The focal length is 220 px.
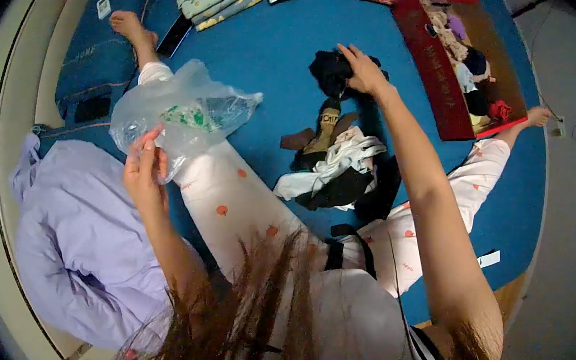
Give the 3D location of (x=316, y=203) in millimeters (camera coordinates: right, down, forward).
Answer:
(65, 52, 495)

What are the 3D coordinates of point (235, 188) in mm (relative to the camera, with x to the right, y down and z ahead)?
(-108, 17, 441)

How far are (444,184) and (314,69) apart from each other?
1.270 feet

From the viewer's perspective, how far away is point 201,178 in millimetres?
411

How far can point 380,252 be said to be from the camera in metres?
0.452

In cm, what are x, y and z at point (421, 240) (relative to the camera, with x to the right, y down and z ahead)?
(18.2, 8.5, 25.7)

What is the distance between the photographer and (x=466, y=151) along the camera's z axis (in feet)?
1.564

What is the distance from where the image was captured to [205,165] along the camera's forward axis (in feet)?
1.351

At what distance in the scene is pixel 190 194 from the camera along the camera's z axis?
1.366ft

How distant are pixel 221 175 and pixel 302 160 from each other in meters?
0.183

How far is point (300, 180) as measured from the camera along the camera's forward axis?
1.665ft

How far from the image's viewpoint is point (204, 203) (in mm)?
415

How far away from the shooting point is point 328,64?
0.469 metres

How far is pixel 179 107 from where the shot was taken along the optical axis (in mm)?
446
